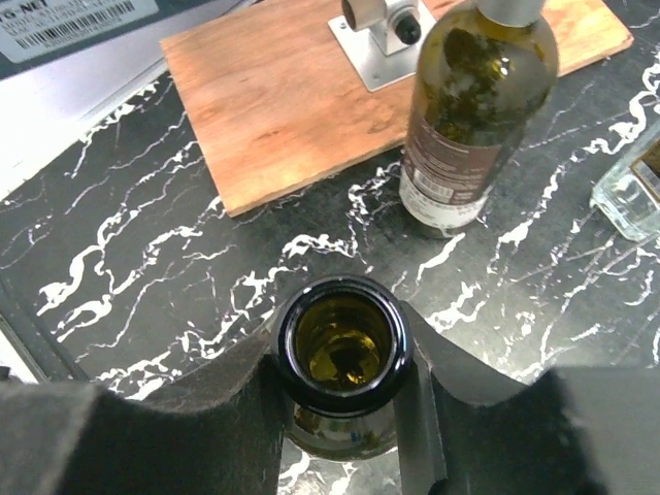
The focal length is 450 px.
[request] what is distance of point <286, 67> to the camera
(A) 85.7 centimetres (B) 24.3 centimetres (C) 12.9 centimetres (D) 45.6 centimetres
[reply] (D)
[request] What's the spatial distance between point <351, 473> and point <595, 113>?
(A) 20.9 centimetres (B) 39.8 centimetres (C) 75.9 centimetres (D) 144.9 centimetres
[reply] (B)
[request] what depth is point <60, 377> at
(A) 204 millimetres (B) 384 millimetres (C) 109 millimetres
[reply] (B)
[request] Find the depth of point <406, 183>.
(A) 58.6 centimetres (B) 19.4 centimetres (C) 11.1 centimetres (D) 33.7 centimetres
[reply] (D)
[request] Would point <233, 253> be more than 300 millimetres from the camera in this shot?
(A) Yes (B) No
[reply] (A)
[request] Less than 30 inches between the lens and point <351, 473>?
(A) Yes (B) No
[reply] (A)
